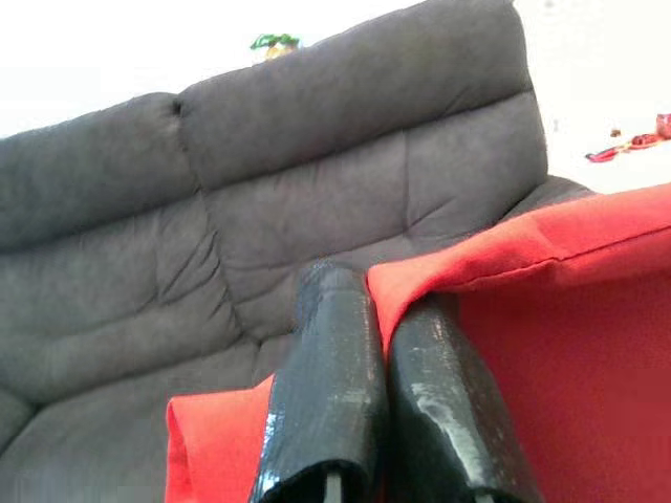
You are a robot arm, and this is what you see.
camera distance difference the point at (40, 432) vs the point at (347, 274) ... 718 mm
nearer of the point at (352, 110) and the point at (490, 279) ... the point at (490, 279)
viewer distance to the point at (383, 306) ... 71 mm
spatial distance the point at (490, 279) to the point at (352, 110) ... 791 mm
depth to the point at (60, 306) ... 860 mm
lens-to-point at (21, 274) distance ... 863 mm
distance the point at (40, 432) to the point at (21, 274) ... 314 mm
